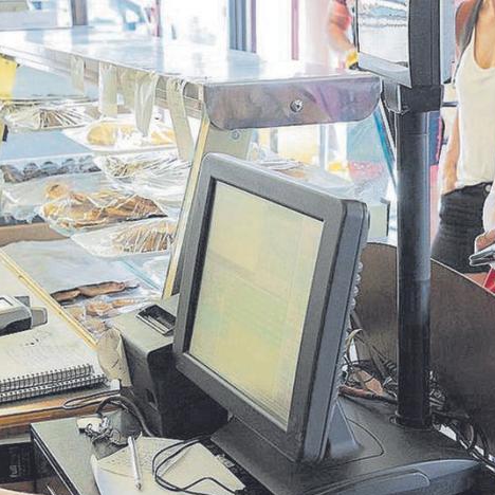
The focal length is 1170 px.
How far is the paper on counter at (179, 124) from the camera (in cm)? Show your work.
Edges: (175, 77), (186, 161)
Physical size ≈ 14.6 cm
Size in the image = √((186 − 175)² + (161 − 77)²) = 85 px
Distance = focal length × physical size ÷ size in the image = 1170 × 14.6 ÷ 85 = 201.0 cm
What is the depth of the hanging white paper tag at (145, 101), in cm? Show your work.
Edges: (148, 72), (140, 137)
Physical size ≈ 11.9 cm
Size in the image = √((148 − 140)² + (137 − 72)²) = 65 px
Distance = focal length × physical size ÷ size in the image = 1170 × 11.9 ÷ 65 = 214.2 cm
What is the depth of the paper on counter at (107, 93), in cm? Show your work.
Edges: (108, 64), (108, 116)
Physical size ≈ 10.3 cm
Size in the image = 116 − 64 = 52 px
Distance = focal length × physical size ÷ size in the image = 1170 × 10.3 ÷ 52 = 231.8 cm
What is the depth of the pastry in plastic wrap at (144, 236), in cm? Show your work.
Edges: (111, 240), (175, 234)
Physical size ≈ 14.1 cm
Size in the image = √((175 − 111)² + (240 − 234)²) = 64 px
Distance = focal length × physical size ÷ size in the image = 1170 × 14.1 ÷ 64 = 257.8 cm
